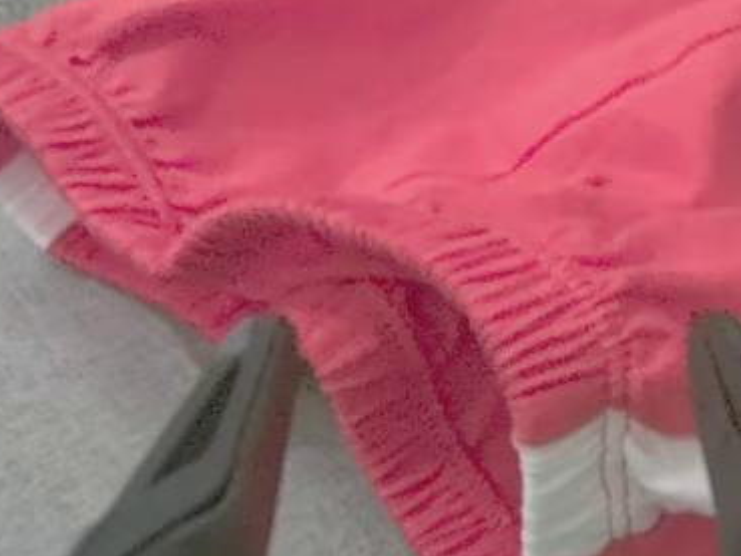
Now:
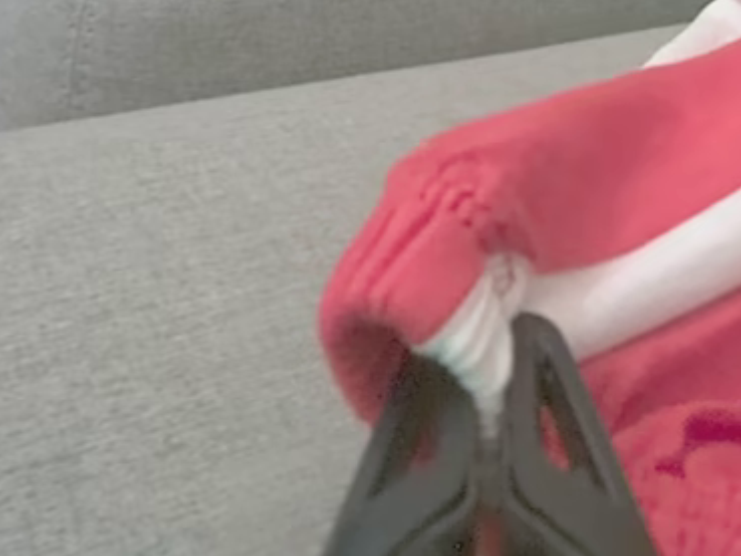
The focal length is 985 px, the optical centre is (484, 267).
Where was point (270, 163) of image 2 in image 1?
out of view
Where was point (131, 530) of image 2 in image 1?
out of view
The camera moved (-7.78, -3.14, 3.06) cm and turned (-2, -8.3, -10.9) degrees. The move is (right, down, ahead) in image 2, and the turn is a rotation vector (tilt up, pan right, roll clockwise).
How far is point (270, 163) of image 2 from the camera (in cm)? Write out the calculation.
Same point in image 1: out of view, so can't triangulate
Depth by eye ~ 23.2 cm
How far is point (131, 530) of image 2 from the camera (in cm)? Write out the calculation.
Same point in image 1: out of view, so can't triangulate
Depth by eye ~ 14.8 cm
